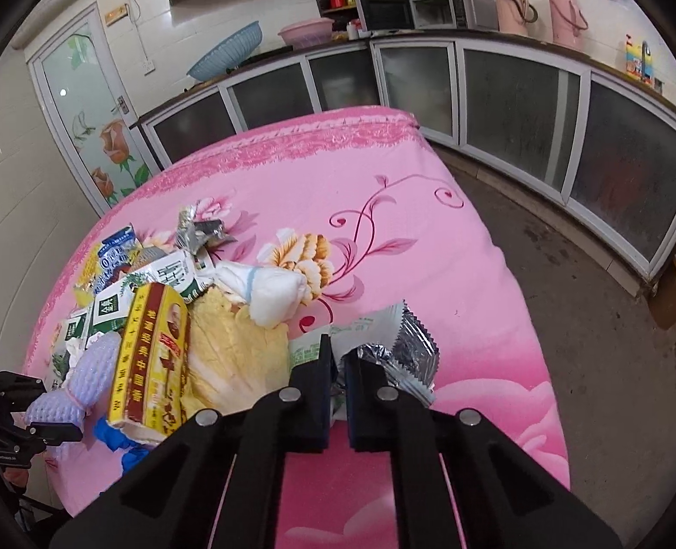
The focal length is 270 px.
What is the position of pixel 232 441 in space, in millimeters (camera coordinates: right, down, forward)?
(-32, 51, 65)

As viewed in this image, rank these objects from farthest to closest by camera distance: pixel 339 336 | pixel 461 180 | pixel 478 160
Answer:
pixel 461 180
pixel 478 160
pixel 339 336

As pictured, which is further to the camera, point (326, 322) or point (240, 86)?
point (240, 86)

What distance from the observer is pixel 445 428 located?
0.068 metres

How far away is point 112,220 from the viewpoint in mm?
460

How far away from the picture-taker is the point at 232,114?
1.160m

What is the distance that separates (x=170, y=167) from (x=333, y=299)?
0.665 m

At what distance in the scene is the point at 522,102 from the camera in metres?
0.681

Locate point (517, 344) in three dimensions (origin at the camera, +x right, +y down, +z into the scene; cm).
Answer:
(12.1, 4.7, 14.7)

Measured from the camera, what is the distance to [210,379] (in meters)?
0.177

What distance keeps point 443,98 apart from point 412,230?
125.2cm

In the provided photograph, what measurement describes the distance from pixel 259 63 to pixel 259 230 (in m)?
1.330

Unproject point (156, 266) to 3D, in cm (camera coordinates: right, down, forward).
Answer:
(-19.7, -0.8, 24.3)

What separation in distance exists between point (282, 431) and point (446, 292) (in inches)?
6.29

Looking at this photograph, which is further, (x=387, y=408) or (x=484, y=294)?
(x=484, y=294)

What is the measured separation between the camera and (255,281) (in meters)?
0.190

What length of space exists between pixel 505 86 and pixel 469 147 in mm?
406

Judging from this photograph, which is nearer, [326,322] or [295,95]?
[326,322]

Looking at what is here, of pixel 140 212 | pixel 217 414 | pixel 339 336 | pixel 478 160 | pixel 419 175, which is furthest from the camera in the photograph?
pixel 478 160

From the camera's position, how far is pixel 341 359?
0.105m

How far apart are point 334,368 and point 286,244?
0.178 metres

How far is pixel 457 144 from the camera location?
1145 mm

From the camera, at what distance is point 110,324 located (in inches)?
7.90
